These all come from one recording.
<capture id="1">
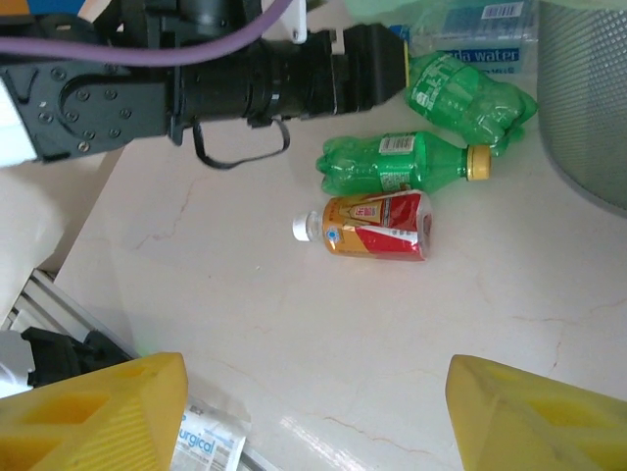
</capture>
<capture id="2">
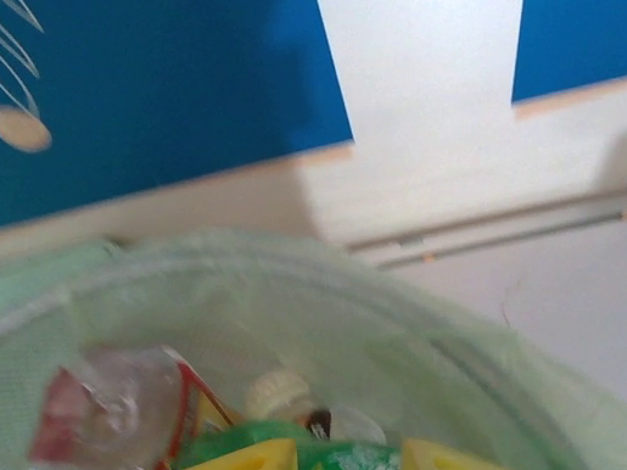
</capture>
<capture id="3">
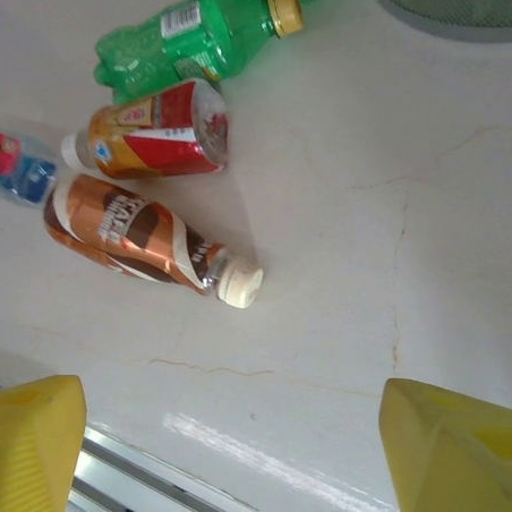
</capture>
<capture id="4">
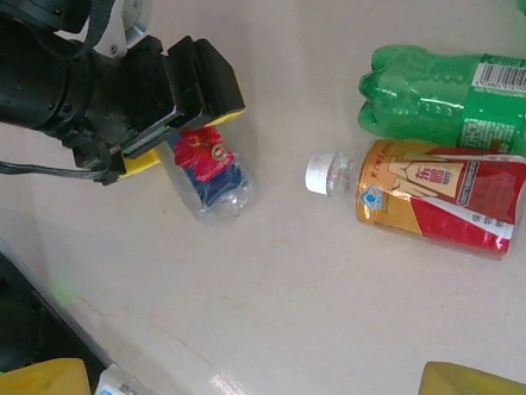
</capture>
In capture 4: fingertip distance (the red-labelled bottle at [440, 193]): 208 mm
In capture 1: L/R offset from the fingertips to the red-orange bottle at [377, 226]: right: 53 mm
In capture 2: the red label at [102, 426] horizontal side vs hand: left
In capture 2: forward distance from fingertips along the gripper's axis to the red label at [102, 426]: 61 mm
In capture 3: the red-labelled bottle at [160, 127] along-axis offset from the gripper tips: 233 mm
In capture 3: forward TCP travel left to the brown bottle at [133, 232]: 199 mm
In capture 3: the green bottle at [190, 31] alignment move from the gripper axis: left: 29 mm, then up: 64 mm
